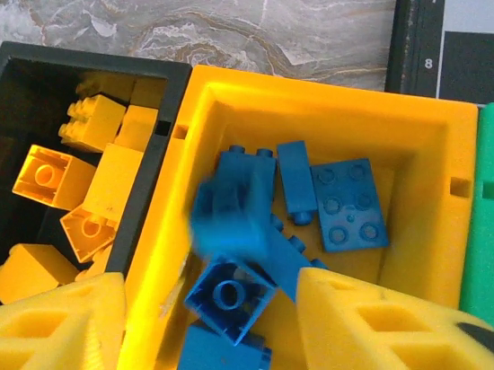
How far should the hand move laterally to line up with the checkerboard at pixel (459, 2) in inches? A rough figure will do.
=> I'd say 5 inches to the right.
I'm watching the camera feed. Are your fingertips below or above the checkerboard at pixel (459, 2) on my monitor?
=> The fingertips appear below the checkerboard at pixel (459, 2) in the image.
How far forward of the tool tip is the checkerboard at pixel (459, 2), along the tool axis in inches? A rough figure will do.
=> Approx. 5 inches.
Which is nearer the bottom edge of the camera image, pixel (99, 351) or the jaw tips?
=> Pixel (99, 351) is closer to the bottom edge than the jaw tips.
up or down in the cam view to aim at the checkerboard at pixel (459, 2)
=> Should be up.
